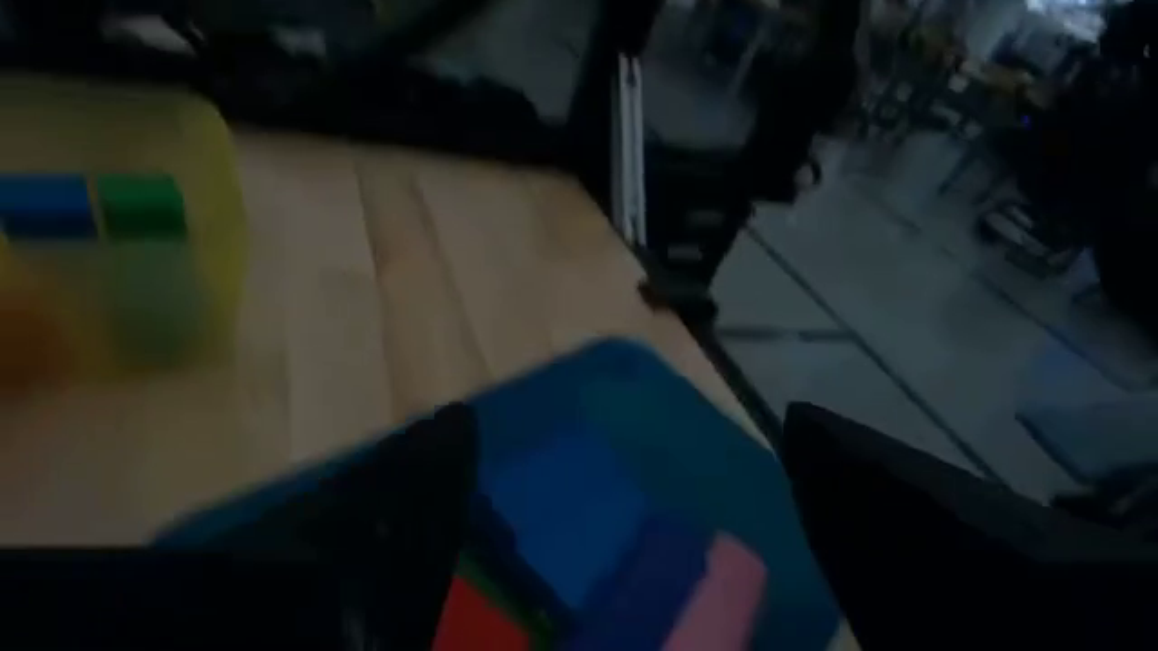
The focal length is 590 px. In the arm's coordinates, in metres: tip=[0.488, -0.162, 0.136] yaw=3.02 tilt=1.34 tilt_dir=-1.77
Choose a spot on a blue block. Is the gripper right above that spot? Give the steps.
Blue block: pixel (44, 205)
Going straight down, the gripper lands: below the image
Offset right in the image ≈ -0.192 m
Offset up in the image ≈ 0.115 m
Image right, in the arm's axes = (cos(yaw), sin(yaw)) = (cos(3.02), sin(3.02)) = (-0.993, 0.121)
Image up, in the arm's axes = (-sin(yaw), cos(yaw)) = (-0.121, -0.993)
Move = offset right × image right + offset up × image up = -0.192 × (-0.993, 0.121) + 0.115 × (-0.121, -0.993) = (0.177, -0.137) m
Target = tip + move = (0.488, -0.162) + (0.177, -0.137) = (0.665, -0.299) m
Length of the move = √(0.177² + (-0.137)²) = 0.224 m
Lined up (within 0.02 m)? 0.224 ≥ 0.02, so no
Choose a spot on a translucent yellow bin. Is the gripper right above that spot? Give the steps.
Translucent yellow bin: pixel (109, 235)
Going straight down, the gripper lands: below the image
Offset right in the image ≈ -0.174 m
Offset up in the image ≈ 0.118 m
Image right, in the arm's axes = (cos(yaw), sin(yaw)) = (cos(3.02), sin(3.02)) = (-0.993, 0.121)
Image up, in the arm's axes = (-sin(yaw), cos(yaw)) = (-0.121, -0.993)
Move = offset right × image right + offset up × image up = -0.174 × (-0.993, 0.121) + 0.118 × (-0.121, -0.993) = (0.159, -0.138) m
Target = tip + move = (0.488, -0.162) + (0.159, -0.138) = (0.647, -0.300) m
Length of the move = √(0.159² + (-0.138)²) = 0.211 m
Lined up (within 0.02 m)? 0.211 ≥ 0.02, so no
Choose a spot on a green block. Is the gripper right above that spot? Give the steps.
Green block: pixel (140, 205)
Going straight down, the gripper lands: below the image
Offset right in the image ≈ -0.169 m
Offset up in the image ≈ 0.129 m
Image right, in the arm's axes = (cos(yaw), sin(yaw)) = (cos(3.02), sin(3.02)) = (-0.993, 0.121)
Image up, in the arm's axes = (-sin(yaw), cos(yaw)) = (-0.121, -0.993)
Move = offset right × image right + offset up × image up = -0.169 × (-0.993, 0.121) + 0.129 × (-0.121, -0.993) = (0.152, -0.149) m
Target = tip + move = (0.488, -0.162) + (0.152, -0.149) = (0.640, -0.311) m
Length of the move = √(0.152² + (-0.149)²) = 0.213 m
Lined up (within 0.02 m)? 0.213 ≥ 0.02, so no
